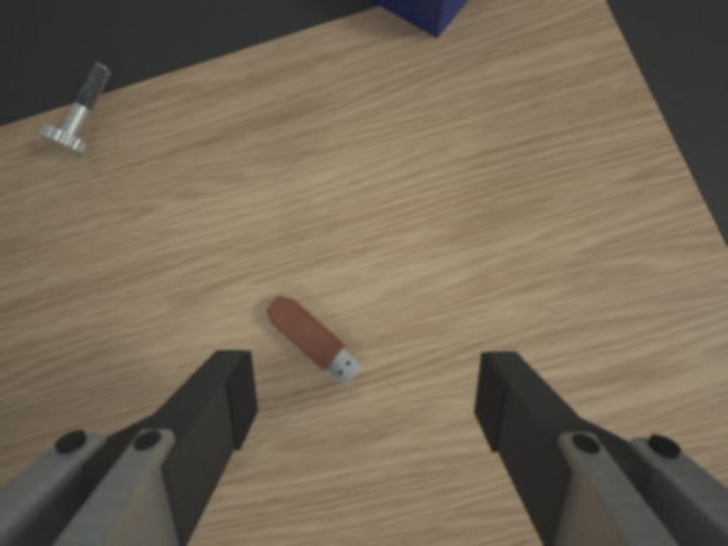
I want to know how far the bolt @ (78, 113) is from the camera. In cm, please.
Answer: 17.3 cm.
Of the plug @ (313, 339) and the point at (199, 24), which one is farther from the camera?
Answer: The point at (199, 24).
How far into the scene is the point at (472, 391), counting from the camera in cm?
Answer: 14.3 cm.
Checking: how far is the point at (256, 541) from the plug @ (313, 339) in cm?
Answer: 9.2 cm.
